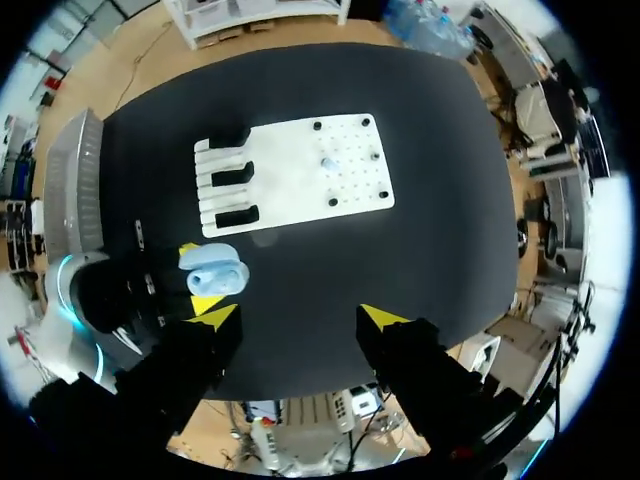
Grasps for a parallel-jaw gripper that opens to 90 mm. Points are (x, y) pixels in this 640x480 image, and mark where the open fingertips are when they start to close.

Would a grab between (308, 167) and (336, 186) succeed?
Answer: No

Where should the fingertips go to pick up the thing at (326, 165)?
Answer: [[313, 166], [343, 170]]

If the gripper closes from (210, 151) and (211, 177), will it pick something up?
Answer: No

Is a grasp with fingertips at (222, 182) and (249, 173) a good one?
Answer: No

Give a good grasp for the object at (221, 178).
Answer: [[234, 164], [237, 192]]

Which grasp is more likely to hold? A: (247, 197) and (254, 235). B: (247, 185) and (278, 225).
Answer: A

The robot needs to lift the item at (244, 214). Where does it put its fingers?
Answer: [[238, 203], [243, 232]]

